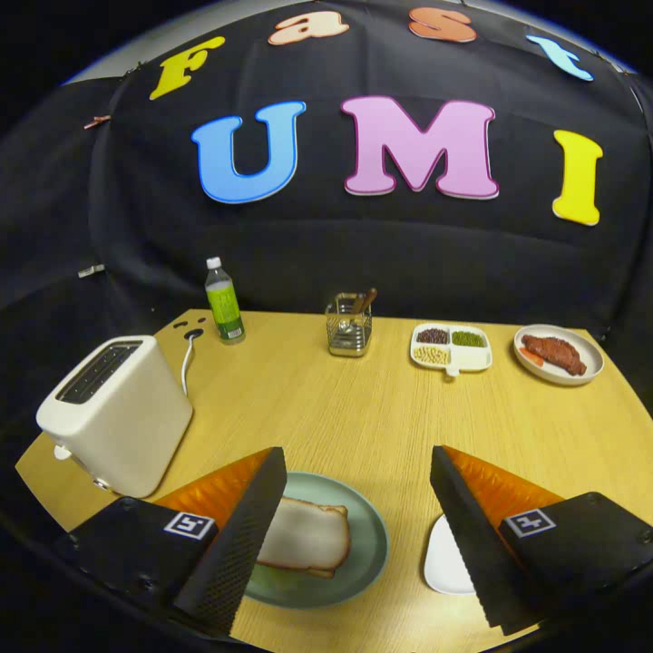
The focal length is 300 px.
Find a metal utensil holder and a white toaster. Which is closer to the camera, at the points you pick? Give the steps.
Metal utensil holder: pixel (349, 325), depth ≈ 55.0 cm
White toaster: pixel (115, 411), depth ≈ 23.1 cm
Comparison: 23.1 < 55.0
Closer to the camera: white toaster
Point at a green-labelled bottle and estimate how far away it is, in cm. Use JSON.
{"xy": [220, 287], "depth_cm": 56.1}
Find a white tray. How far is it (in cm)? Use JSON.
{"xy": [470, 359], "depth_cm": 50.5}
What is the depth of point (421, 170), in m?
0.536
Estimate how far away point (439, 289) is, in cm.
69.4
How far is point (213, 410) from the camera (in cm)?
42.4
